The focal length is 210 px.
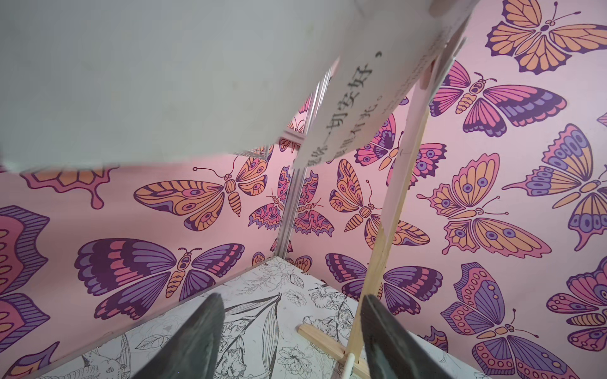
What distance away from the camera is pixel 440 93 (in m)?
0.580

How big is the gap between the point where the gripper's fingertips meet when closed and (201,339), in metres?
0.039

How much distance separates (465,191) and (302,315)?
0.512 m

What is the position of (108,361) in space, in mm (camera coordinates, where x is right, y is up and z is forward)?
(-273, -244, 314)

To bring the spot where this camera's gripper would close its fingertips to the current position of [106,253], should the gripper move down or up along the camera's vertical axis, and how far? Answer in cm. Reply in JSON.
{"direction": "down", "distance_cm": 5.0}

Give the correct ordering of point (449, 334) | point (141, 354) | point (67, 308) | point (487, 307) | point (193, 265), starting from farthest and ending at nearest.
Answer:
point (449, 334)
point (487, 307)
point (193, 265)
point (141, 354)
point (67, 308)

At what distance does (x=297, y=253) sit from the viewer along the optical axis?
80.5 cm

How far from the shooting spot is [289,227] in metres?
0.802

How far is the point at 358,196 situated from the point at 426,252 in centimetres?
23.6

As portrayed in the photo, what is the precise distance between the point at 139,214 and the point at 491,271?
0.787 metres

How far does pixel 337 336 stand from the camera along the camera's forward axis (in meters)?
0.481

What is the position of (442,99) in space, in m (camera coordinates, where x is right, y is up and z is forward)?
(0.404, 0.219, 0.578)

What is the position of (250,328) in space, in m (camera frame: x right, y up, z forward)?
(-0.089, -0.277, 0.440)

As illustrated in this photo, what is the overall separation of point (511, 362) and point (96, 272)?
88.8cm

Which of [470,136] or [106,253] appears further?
[470,136]

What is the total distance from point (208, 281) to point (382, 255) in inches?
16.75

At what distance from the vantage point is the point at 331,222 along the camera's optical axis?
739 millimetres

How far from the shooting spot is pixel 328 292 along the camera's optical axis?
632 mm

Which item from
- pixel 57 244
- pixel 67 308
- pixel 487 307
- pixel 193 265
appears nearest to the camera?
pixel 57 244

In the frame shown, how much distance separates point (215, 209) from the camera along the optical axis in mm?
510

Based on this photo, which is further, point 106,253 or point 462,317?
point 462,317

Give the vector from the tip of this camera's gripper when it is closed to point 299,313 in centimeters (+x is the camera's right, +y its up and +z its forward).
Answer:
(1.5, -24.2, 42.5)

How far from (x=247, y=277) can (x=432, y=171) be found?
1.924 ft

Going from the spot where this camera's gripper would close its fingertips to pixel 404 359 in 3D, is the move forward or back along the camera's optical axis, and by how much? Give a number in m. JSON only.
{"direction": "back", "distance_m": 0.034}

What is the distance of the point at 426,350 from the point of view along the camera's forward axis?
0.514m

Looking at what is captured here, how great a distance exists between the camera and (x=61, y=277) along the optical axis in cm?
29.3

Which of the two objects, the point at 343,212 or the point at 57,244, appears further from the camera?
the point at 343,212
